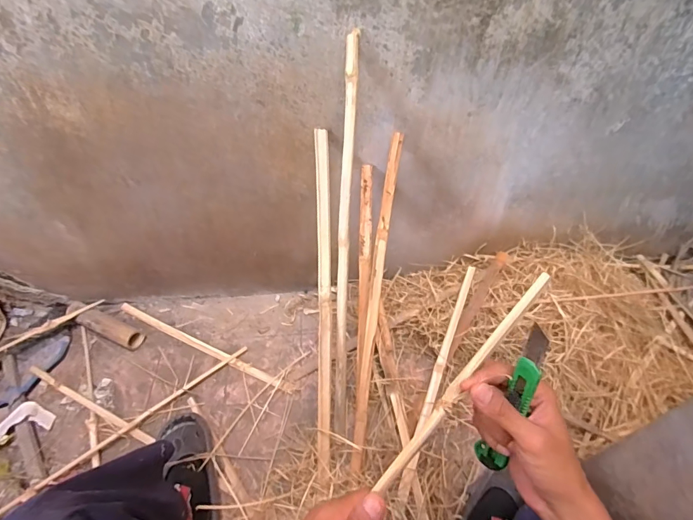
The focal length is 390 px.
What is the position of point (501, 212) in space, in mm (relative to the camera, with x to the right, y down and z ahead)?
(412, -126, 1050)

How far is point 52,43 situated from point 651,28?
1.059 meters

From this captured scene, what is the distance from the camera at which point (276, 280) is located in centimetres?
119.5

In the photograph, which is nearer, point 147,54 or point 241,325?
point 147,54

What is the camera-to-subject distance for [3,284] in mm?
1125

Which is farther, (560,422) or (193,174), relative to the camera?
(193,174)

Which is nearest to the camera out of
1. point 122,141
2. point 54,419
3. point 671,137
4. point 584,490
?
point 584,490

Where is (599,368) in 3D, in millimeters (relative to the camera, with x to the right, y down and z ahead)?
(602, 257, 939)

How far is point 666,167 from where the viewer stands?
0.972m

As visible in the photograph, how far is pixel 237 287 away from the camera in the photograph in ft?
3.985

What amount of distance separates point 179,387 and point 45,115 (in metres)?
0.690

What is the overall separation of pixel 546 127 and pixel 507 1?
0.969 feet

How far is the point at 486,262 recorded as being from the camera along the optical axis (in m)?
1.136

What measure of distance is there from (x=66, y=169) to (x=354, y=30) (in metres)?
0.668

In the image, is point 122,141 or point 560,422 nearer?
point 560,422

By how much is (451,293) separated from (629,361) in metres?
0.434

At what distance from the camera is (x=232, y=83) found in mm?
743

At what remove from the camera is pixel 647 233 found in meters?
1.139

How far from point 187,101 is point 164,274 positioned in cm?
56.8

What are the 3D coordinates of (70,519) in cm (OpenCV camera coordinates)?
(-29.3, 27.4, 41.8)

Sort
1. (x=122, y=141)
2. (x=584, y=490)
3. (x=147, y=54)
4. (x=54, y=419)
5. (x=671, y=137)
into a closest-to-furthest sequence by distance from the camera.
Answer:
(x=584, y=490), (x=147, y=54), (x=122, y=141), (x=671, y=137), (x=54, y=419)

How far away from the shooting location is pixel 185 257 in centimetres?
109.2

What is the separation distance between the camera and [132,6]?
638 mm
